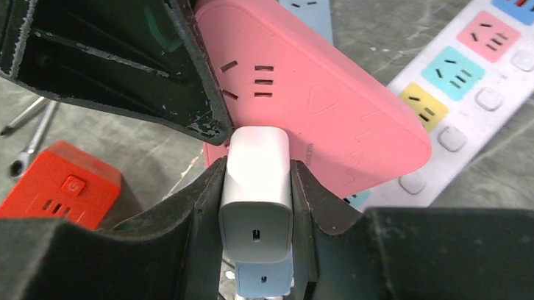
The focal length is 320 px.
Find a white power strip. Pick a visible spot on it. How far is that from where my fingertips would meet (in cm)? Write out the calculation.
Where the fingertips would meet: at (261, 166), depth ~ 14.9 cm
White power strip: at (465, 84), depth ~ 23.5 cm
Ahead = object depth - fingertip depth = 23.5 - 14.9 = 8.6 cm
Right of the fingertips ~ 14.8 cm
Down from the fingertips ~ -5.0 cm
Straight-line distance = sqrt(ahead**2 + right**2 + down**2) = sqrt(8.6**2 + 14.8**2 + (-5.0)**2) = 17.8 cm
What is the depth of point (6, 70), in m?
0.10
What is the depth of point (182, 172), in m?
0.28
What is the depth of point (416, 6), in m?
0.29
